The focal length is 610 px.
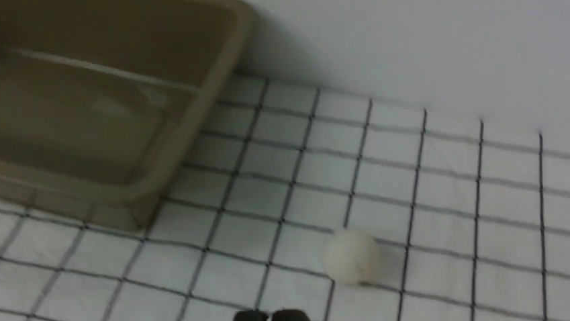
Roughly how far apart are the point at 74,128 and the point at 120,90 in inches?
2.29

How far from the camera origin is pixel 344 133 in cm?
52.5

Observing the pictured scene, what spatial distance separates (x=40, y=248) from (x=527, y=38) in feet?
1.290

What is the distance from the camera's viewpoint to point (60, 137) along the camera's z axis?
50.5 centimetres

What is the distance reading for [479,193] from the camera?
49.0 centimetres

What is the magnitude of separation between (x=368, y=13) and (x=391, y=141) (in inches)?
4.20

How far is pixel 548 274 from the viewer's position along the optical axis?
444 mm

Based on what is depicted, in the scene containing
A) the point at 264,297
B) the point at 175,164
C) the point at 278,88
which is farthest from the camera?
the point at 278,88

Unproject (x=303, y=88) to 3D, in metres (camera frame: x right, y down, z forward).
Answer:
(0.016, -0.065, 0.559)

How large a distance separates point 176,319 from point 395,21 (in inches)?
11.19

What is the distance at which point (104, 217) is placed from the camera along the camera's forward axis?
1.425 ft

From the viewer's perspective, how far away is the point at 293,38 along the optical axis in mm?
535

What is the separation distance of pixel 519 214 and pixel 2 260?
387 mm

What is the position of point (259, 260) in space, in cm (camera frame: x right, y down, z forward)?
(-1.8, 7.2, 43.8)

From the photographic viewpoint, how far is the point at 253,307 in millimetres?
413

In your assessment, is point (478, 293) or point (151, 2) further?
point (151, 2)

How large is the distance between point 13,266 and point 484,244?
34.3cm

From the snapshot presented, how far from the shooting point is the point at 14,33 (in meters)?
0.572

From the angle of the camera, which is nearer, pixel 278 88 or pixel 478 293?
pixel 478 293

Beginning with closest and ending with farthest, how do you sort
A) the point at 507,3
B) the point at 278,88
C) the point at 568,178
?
the point at 507,3 → the point at 568,178 → the point at 278,88

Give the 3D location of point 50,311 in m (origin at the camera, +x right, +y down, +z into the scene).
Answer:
(-0.159, 0.102, 0.401)

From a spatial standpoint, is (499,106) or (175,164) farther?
(499,106)

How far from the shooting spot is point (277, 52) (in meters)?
0.551
